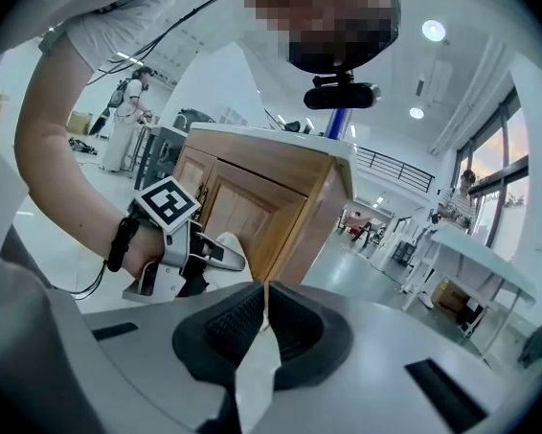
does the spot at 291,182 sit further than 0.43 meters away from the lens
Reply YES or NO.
NO.
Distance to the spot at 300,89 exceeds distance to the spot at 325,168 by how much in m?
5.956
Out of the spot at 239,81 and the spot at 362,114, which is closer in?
spot at 239,81
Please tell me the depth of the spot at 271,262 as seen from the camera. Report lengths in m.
0.257
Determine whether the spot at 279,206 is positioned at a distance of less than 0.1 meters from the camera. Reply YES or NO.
NO.
